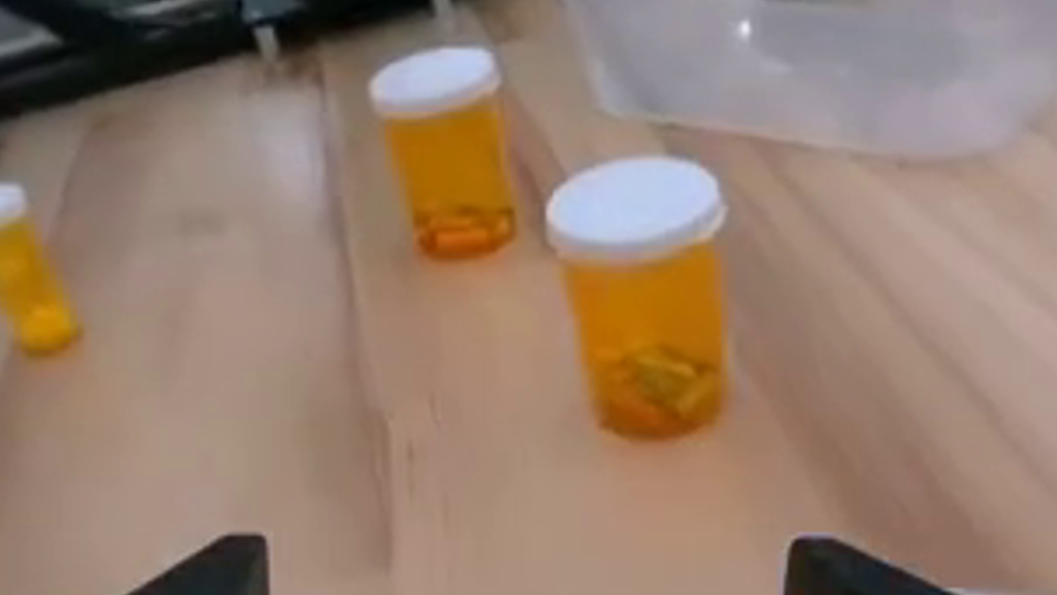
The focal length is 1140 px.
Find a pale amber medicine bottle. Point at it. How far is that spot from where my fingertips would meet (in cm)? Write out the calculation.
Where the fingertips would meet: at (546, 582), depth ≈ 10.9 cm
Pale amber medicine bottle: at (638, 215), depth ≈ 28.5 cm
Ahead = object depth - fingertip depth = 28.5 - 10.9 = 17.6 cm
Right of the fingertips ≈ 4.0 cm
Down from the fingertips ≈ -6.2 cm
Total distance = √(ahead² + right² + down²) = √(17.6² + 4.0² + (-6.2)²) = 19.1 cm
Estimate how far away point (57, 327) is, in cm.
43.2
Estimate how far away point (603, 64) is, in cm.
48.6
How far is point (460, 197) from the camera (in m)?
0.409
